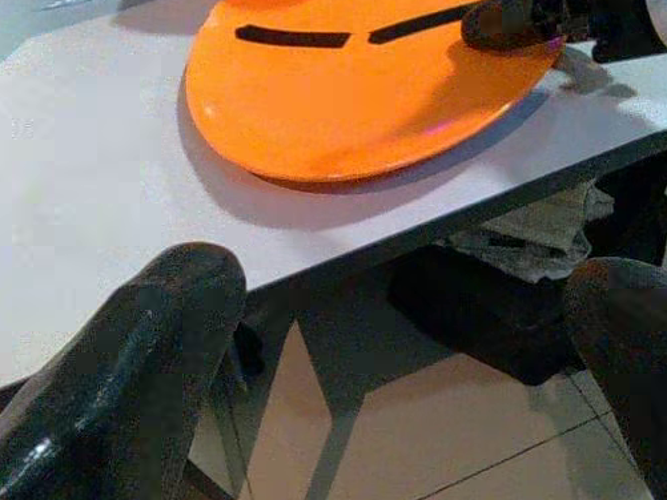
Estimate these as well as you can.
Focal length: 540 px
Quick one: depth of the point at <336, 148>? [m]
0.278
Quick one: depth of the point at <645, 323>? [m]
0.077
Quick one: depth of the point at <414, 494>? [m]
0.804
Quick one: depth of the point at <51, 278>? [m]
0.267
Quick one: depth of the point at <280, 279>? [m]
0.244
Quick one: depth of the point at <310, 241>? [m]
0.252
